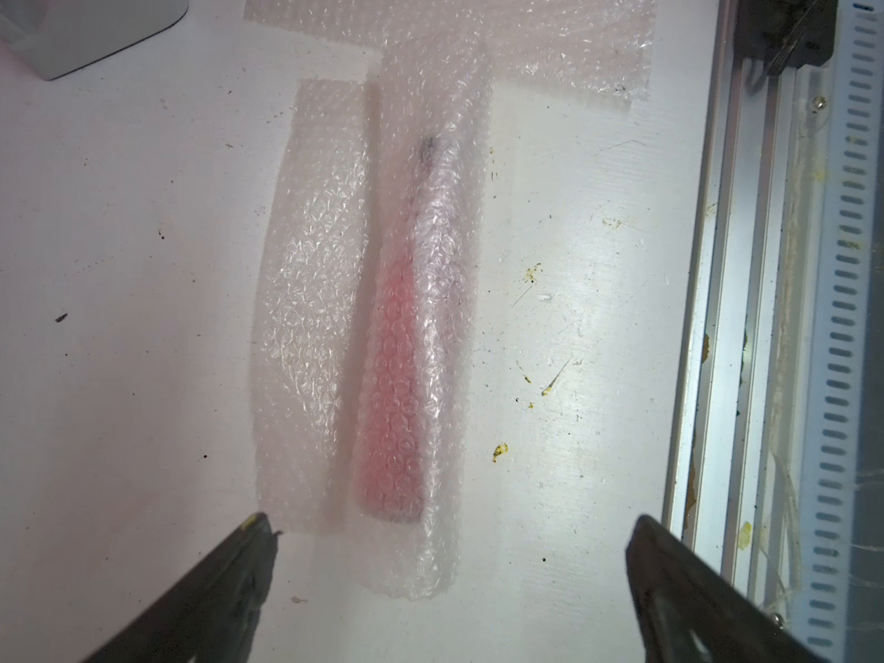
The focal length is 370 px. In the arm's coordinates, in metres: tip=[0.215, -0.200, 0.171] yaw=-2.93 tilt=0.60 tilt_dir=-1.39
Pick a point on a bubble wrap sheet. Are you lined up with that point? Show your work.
Bubble wrap sheet: pixel (308, 355)
Going straight down, the gripper lands at: (440, 457)
Gap right in the picture ≈ -0.090 m
Gap up in the picture ≈ 0.053 m
Picture right, in the arm's axes = (cos(yaw), sin(yaw)) = (cos(-2.93), sin(-2.93)) = (-0.978, -0.210)
Picture up, in the arm's axes = (-sin(yaw), cos(yaw)) = (0.210, -0.978)
Move = gap right × picture right + gap up × picture up = -0.090 × (-0.978, -0.210) + 0.053 × (0.210, -0.978) = (0.099, -0.033) m
New position = tip + move = (0.215, -0.200) + (0.099, -0.033) = (0.314, -0.233) m
Length of the move = √(0.099² + (-0.033)²) = 0.104 m
Lined up (within 0.02 m)? 0.104 ≥ 0.02, so no
